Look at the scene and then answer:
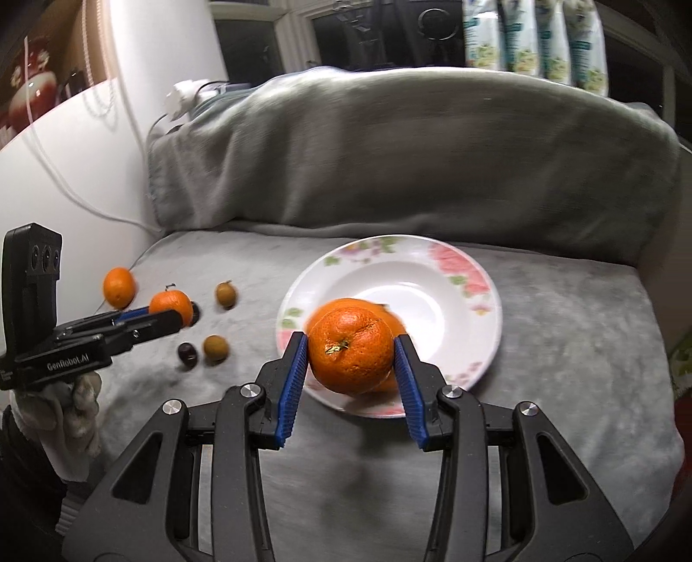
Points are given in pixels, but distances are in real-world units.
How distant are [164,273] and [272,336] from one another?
0.269 meters

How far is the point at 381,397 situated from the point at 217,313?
0.687ft

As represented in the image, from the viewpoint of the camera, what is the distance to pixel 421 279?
0.801ft

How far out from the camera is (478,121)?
0.650 ft

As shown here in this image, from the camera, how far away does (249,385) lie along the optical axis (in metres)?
0.079

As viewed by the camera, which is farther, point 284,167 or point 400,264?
point 284,167

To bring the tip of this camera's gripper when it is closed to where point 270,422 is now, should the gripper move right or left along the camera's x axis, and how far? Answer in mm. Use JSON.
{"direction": "left", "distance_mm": 24}

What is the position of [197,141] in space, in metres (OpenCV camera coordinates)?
(-0.214, -0.187, 0.302)

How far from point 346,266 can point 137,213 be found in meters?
0.474

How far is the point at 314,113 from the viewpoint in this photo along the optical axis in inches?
9.73

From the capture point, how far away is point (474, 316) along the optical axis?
0.191 m

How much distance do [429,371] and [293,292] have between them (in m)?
0.169

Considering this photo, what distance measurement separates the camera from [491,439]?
0.062m

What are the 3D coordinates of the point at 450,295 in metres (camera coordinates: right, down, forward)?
(0.089, 0.020, 0.220)

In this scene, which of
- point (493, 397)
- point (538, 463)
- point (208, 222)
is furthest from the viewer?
point (208, 222)

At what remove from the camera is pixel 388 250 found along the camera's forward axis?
263mm

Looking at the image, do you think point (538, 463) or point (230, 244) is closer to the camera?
point (538, 463)

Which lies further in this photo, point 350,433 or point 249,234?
point 249,234

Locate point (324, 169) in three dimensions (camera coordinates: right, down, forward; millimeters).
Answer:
(-26, -117, 286)

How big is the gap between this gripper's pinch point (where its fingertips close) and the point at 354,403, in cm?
5.3

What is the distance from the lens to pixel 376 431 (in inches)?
6.23

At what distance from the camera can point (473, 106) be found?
19.1 centimetres

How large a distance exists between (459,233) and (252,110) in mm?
291

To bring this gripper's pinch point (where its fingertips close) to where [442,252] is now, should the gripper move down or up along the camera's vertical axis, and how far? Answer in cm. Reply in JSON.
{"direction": "up", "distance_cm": 5.6}

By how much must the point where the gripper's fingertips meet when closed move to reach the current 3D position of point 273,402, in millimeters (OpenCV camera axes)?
(-24, 4, -55)

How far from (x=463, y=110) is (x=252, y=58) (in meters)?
0.887

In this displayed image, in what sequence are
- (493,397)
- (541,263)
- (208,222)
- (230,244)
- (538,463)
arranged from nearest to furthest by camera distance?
(538,463), (493,397), (541,263), (230,244), (208,222)
